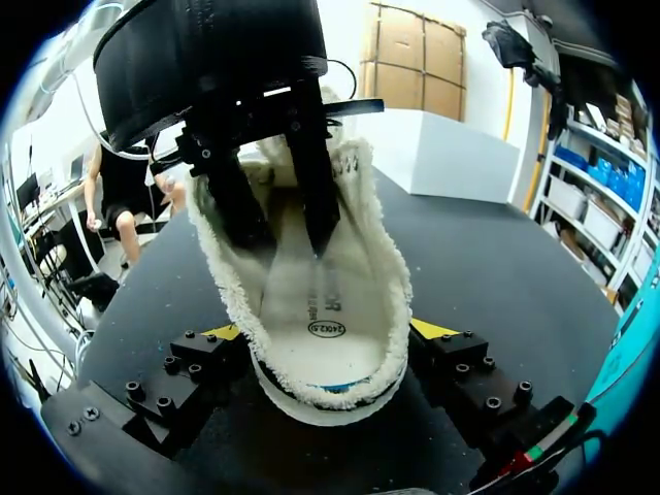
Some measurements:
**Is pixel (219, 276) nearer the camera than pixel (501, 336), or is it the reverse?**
pixel (219, 276)

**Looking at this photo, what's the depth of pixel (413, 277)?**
roughly 0.175 m

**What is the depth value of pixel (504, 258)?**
roughly 0.204 m

